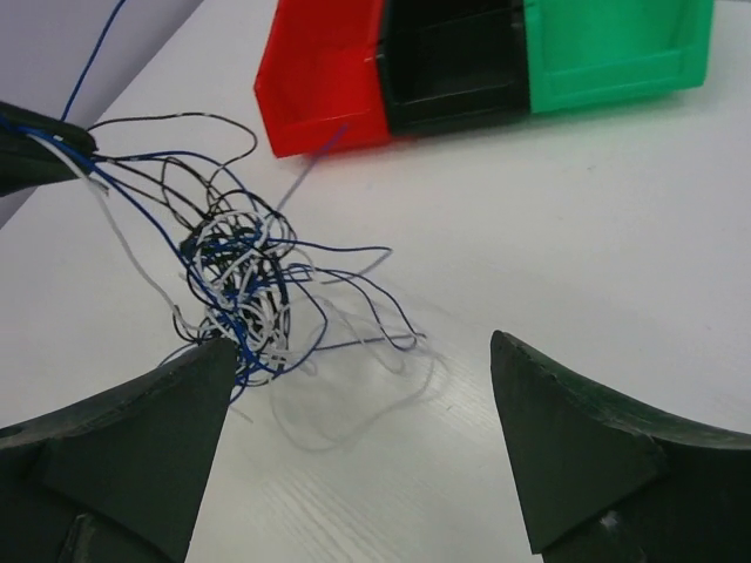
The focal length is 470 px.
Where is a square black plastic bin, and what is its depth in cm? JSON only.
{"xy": [452, 55], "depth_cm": 46.5}
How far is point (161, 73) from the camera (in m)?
0.652
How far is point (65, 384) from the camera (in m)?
0.457
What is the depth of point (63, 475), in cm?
6.8
